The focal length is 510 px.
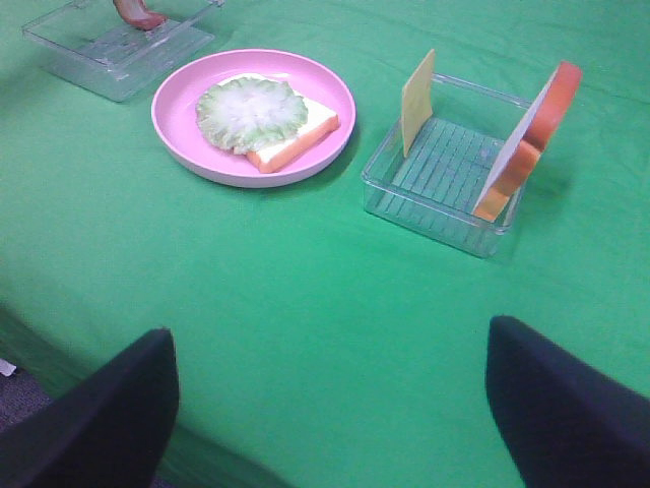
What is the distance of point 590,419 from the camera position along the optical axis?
0.079 meters

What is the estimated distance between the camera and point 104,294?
15.73 inches

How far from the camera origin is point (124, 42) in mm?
629

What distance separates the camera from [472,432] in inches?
13.75

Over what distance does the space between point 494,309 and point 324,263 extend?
14.4cm

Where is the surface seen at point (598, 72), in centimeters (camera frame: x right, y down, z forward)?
(35.4, -19.7, 66.2)

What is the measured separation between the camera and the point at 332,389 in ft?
1.187

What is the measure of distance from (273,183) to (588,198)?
312 millimetres

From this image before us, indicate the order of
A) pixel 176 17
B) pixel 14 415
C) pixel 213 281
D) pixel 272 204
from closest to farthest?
pixel 213 281, pixel 272 204, pixel 176 17, pixel 14 415

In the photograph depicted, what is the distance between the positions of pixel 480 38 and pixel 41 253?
1.951 feet

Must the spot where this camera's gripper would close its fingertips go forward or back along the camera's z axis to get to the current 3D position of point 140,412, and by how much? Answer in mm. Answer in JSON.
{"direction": "back", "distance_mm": 23}

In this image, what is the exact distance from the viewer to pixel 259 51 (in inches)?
23.22

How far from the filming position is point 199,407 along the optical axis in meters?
0.350

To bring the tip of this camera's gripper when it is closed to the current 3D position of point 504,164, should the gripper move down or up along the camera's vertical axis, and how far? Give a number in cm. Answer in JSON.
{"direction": "up", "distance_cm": 8.3}

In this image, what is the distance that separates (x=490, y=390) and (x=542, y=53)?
0.674m

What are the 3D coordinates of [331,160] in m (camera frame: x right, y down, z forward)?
(0.006, -0.063, 0.493)

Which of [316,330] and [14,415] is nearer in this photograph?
[316,330]

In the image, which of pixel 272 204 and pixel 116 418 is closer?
pixel 116 418

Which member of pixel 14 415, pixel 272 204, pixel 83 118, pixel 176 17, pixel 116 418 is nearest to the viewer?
pixel 116 418

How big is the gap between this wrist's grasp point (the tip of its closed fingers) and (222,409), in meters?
0.258

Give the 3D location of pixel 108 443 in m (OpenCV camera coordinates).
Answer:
(-0.036, 0.036, 0.085)

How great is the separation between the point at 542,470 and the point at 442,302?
325 millimetres

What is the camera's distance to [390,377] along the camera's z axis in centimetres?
37.1

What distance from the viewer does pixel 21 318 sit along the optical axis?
1.296ft

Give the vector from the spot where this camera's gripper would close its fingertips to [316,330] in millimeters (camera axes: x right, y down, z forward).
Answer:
(-7, 50, 270)

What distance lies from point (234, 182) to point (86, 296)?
0.155 metres

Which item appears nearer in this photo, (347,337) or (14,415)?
(347,337)
